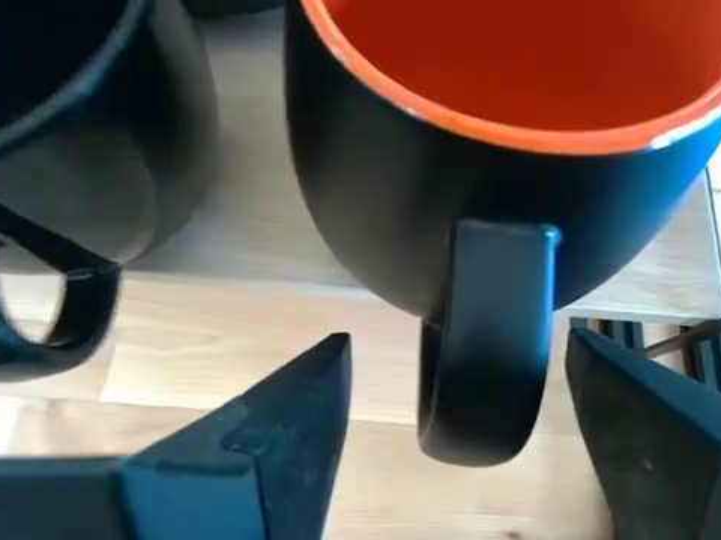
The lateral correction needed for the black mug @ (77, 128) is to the left.
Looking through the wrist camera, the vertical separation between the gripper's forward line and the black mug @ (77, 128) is 4.8 centimeters up.
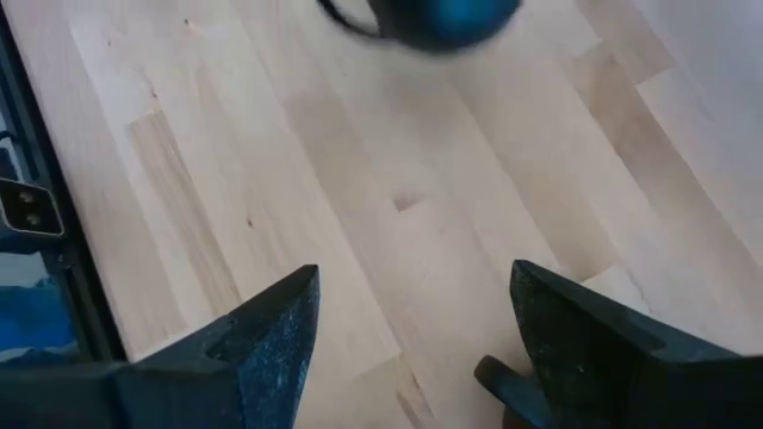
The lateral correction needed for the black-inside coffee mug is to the right.
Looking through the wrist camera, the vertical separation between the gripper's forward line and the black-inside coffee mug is 7.9 centimeters up.
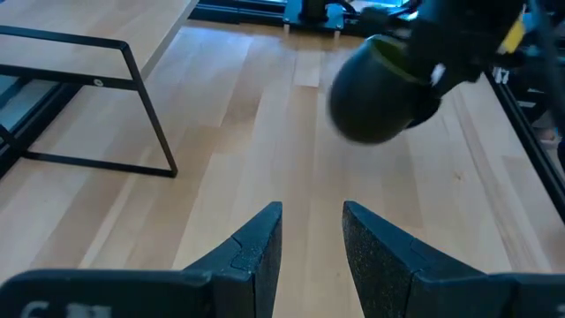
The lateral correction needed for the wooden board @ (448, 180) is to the right.
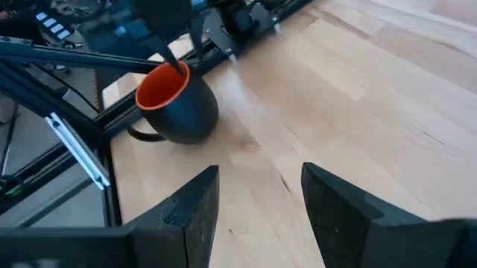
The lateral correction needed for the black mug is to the left.
